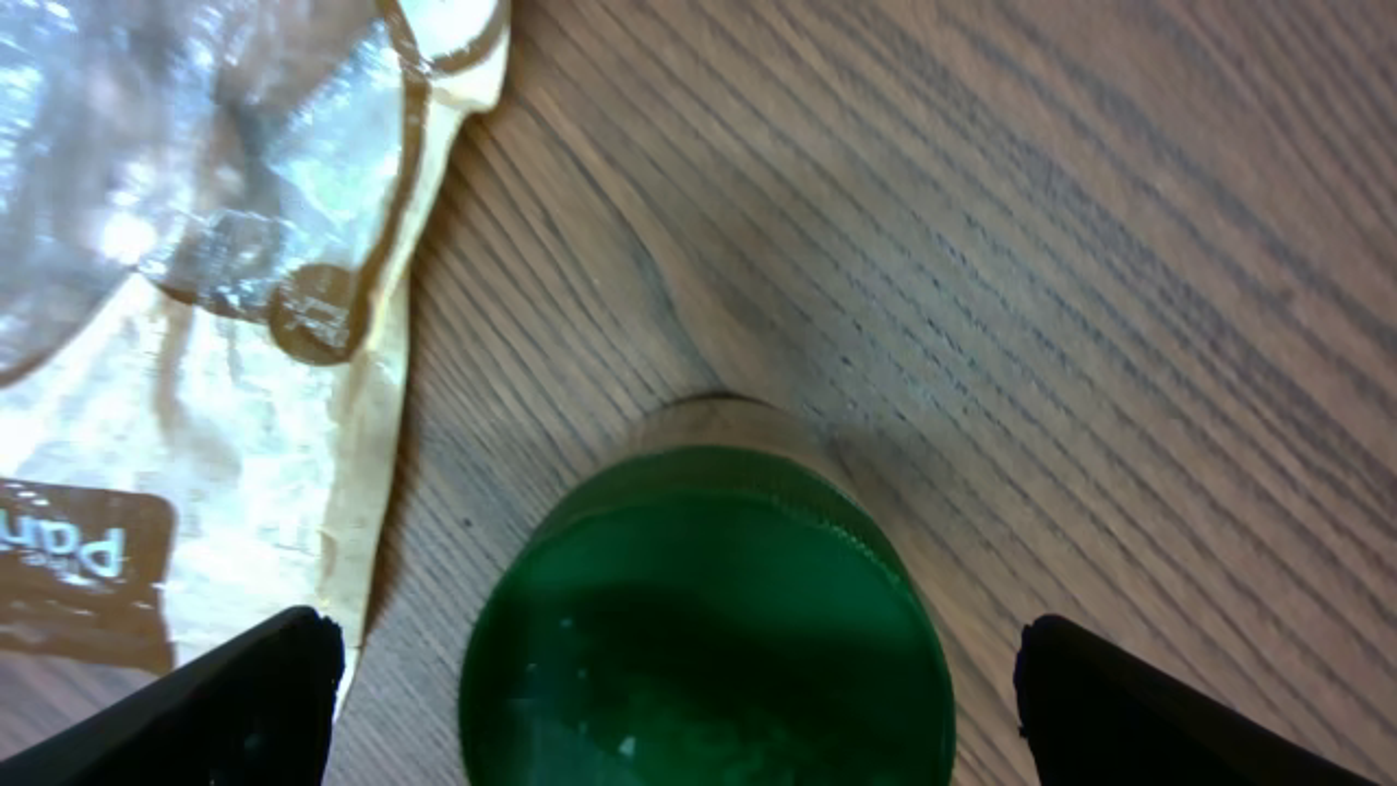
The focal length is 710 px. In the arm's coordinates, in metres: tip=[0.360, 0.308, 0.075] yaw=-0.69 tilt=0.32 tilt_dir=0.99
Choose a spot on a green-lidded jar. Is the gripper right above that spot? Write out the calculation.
Green-lidded jar: pixel (706, 651)
Going straight down, the gripper lands at: (690, 650)
Offset right in the picture ~ 0.002 m
Offset up in the picture ~ 0.003 m
Picture right, in the arm's axes = (cos(yaw), sin(yaw)) = (cos(-0.69), sin(-0.69)) = (0.771, -0.637)
Picture up, in the arm's axes = (-sin(yaw), cos(yaw)) = (0.637, 0.771)
Move = offset right * picture right + offset up * picture up = 0.002 * (0.771, -0.637) + 0.003 * (0.637, 0.771) = (0.003, 0.001) m
New position = tip + move = (0.360, 0.308) + (0.003, 0.001) = (0.363, 0.309) m
Length of the move = sqrt(0.003**2 + 0.001**2) = 0.003 m
Lined up (within 0.02 m)? 0.003 < 0.02, so yes
